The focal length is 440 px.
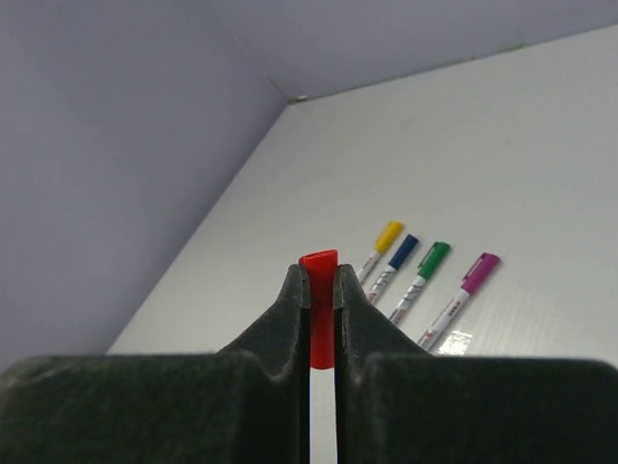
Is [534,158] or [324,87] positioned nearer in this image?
[534,158]

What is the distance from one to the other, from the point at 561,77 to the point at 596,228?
220 mm

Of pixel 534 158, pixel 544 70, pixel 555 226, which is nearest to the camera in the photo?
pixel 555 226

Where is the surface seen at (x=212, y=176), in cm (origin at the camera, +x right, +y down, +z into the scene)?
(-18.7, -10.9, 86.4)

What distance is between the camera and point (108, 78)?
732 millimetres

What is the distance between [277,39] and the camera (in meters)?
0.825

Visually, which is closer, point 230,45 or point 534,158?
point 534,158

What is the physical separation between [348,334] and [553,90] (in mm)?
493

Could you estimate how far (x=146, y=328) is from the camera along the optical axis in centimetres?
70.5

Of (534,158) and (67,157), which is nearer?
(534,158)

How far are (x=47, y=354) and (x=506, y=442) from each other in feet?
2.679

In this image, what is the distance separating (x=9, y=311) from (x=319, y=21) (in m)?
0.669

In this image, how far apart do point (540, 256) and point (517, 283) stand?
3.0 centimetres

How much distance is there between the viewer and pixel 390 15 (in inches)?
25.79

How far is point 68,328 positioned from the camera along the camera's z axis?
72.1 cm

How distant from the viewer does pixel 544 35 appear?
55.0 cm

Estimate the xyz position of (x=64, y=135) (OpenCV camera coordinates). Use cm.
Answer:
(-38.4, -15.1, 69.7)

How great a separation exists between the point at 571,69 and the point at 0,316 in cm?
83.0

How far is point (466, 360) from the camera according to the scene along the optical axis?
0.034m

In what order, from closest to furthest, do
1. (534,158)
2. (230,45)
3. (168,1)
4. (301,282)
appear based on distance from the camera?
(301,282)
(534,158)
(168,1)
(230,45)

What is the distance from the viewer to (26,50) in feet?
2.155

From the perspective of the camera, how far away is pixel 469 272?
37.7 cm

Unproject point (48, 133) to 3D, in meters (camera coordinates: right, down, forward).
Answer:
(-0.400, -0.151, 0.683)
